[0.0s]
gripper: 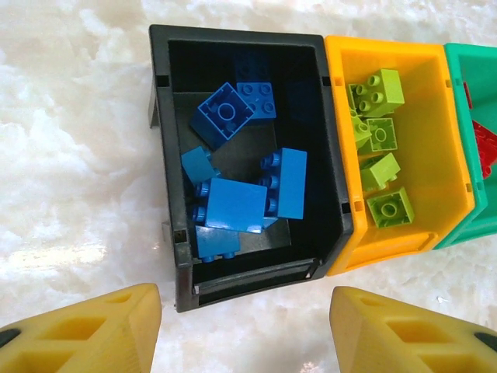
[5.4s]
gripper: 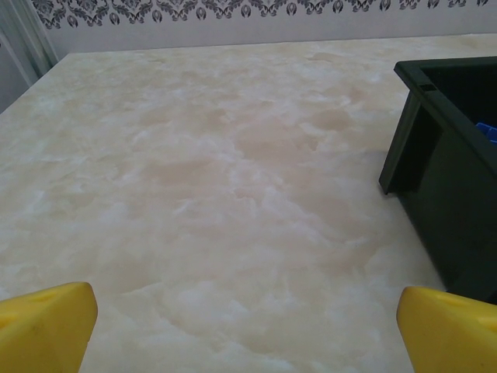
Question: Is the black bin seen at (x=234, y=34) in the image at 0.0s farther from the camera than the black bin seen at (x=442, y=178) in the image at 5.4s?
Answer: yes

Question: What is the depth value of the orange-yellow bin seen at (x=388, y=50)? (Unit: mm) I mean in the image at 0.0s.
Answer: 235 millimeters

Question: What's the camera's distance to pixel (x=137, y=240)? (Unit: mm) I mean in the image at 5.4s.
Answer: 199 millimeters

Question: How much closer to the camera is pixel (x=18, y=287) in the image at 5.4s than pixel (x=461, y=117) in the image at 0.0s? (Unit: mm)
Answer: 73 millimeters

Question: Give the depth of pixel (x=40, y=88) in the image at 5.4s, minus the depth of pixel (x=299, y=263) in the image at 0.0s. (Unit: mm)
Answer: 141 millimeters

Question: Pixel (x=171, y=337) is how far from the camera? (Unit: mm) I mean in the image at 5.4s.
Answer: 154 millimeters

